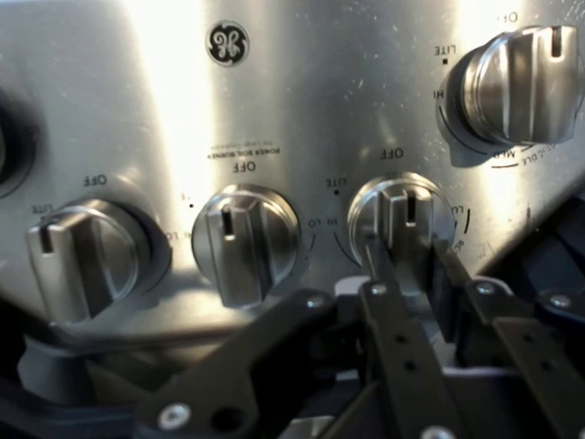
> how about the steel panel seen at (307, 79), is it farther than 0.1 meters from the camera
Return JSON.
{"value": true}
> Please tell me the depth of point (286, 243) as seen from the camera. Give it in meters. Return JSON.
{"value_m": 0.173}
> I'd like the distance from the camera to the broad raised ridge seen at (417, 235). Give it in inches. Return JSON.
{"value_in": 6.3}
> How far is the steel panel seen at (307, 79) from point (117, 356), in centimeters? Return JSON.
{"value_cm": 18.8}
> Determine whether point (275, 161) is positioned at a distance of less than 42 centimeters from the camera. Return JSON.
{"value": true}
